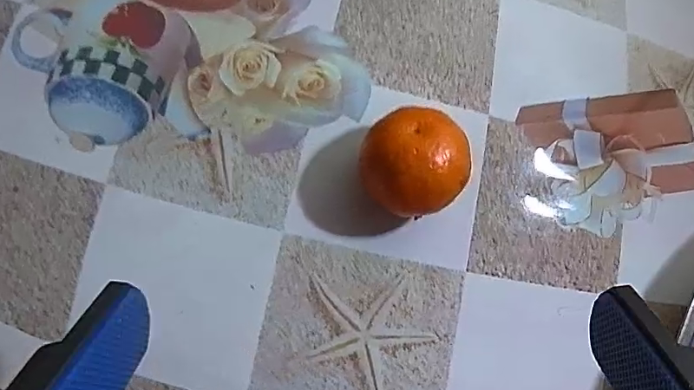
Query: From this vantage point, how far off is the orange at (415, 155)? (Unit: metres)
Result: 0.163 metres
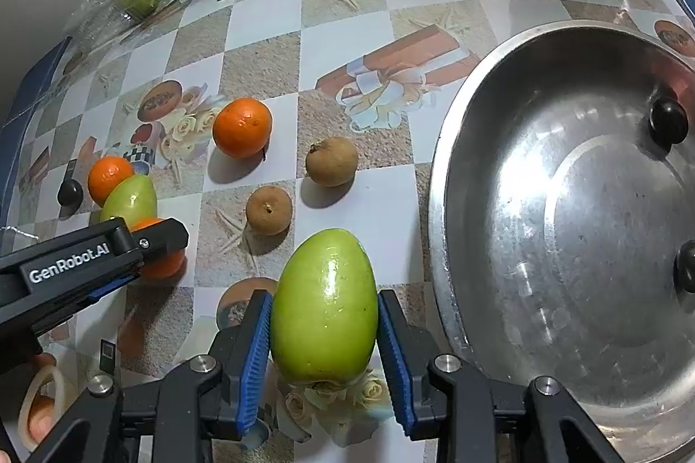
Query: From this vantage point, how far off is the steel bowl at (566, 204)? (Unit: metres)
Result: 0.141 metres
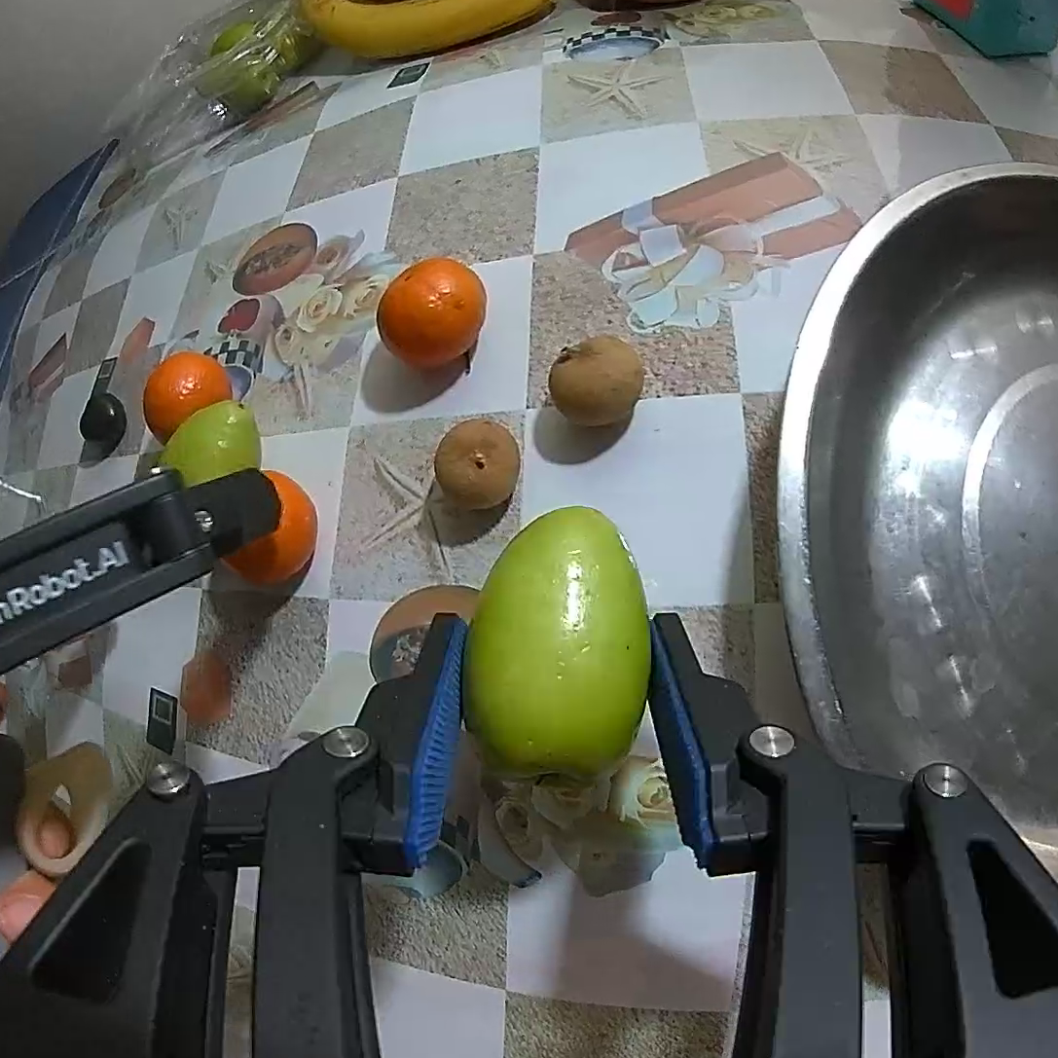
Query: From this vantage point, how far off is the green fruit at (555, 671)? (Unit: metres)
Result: 0.097 metres
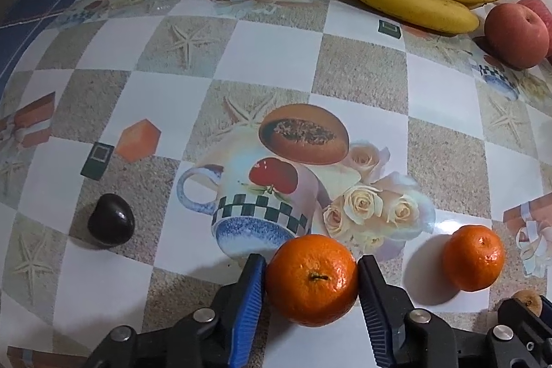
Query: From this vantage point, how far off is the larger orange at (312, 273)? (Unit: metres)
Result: 0.104 metres
